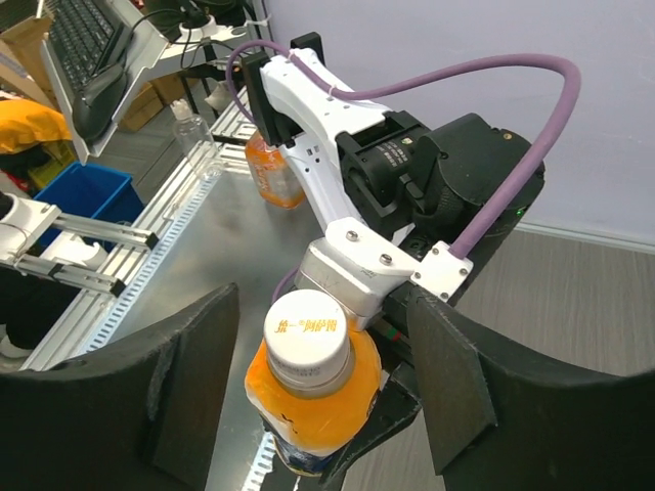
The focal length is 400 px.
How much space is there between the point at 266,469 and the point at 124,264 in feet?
1.614

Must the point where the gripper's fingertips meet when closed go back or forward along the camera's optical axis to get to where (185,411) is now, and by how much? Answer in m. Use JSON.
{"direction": "back", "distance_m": 0.056}

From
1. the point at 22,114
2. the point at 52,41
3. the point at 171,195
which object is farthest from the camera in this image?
the point at 22,114

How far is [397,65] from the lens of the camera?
2.122 ft

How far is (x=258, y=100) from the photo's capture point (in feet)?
1.488

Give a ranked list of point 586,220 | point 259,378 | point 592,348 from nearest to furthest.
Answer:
1. point 259,378
2. point 592,348
3. point 586,220

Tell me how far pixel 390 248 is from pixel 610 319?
602 mm

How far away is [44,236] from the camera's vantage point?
1.007m

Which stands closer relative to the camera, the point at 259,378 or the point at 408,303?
the point at 408,303

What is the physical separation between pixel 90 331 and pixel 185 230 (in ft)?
0.847

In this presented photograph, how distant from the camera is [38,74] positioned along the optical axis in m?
2.374

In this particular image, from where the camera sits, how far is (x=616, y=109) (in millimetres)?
580

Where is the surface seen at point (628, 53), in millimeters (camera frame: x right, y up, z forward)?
(394, 251, 521)

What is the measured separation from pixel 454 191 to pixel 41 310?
1.179 metres

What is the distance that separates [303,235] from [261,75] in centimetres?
39.8

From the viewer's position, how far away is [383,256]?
0.181 m

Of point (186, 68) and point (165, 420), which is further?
point (186, 68)

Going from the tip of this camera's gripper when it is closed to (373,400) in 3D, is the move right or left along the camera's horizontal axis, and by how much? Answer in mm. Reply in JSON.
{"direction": "right", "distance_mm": 21}

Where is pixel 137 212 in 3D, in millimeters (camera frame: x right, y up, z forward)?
(-756, 130, 1576)

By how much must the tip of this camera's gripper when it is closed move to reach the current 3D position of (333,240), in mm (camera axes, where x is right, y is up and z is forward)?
(5, 20, 32)

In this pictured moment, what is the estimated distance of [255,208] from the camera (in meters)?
0.850

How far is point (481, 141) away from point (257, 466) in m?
0.530

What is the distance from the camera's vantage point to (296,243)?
2.552ft

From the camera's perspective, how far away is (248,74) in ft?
1.418

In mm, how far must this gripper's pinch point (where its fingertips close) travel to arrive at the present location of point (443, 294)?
51

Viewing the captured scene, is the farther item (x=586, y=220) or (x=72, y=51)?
(x=586, y=220)

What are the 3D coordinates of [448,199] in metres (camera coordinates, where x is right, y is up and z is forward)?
(0.063, 0.024, 0.211)
